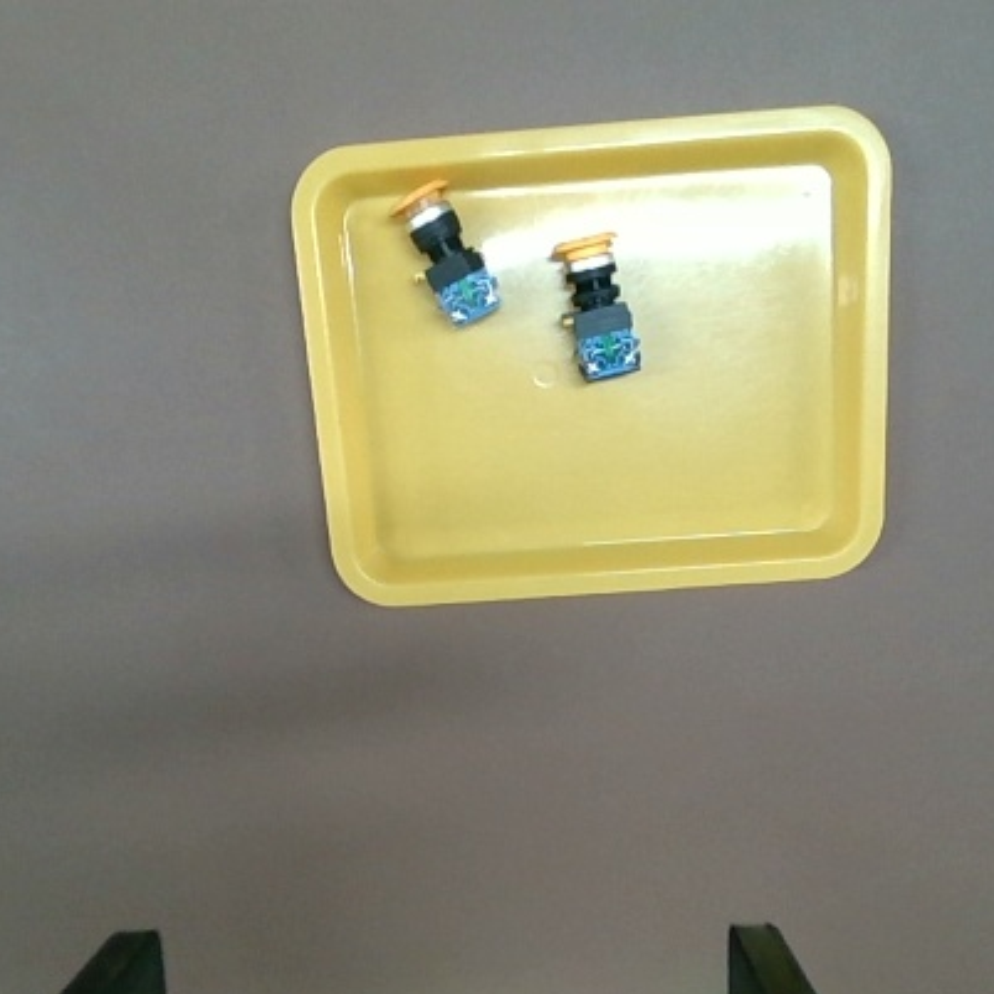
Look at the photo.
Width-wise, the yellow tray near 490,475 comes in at 33.1 centimeters.
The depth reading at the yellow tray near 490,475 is 59.3 centimeters.
